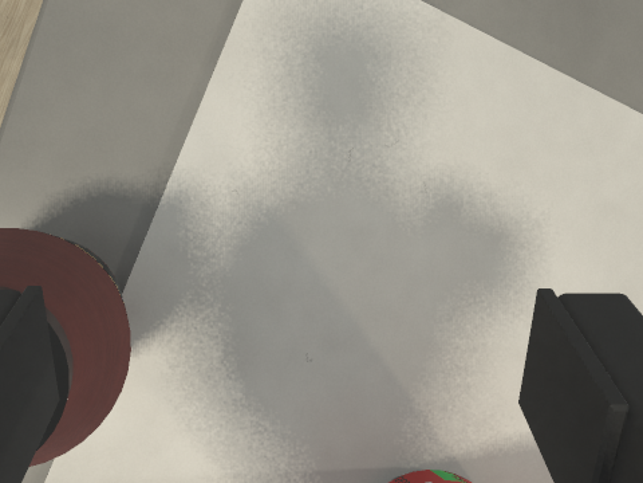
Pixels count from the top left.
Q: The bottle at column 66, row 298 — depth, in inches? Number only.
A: 5.6
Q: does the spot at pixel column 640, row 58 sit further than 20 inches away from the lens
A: no
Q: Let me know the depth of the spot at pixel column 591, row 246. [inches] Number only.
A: 12.3
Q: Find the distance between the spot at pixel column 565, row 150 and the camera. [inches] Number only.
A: 12.2
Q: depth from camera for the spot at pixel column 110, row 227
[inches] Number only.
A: 10.3
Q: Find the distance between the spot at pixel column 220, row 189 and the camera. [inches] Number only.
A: 10.6
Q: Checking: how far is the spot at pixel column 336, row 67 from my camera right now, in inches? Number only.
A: 11.1
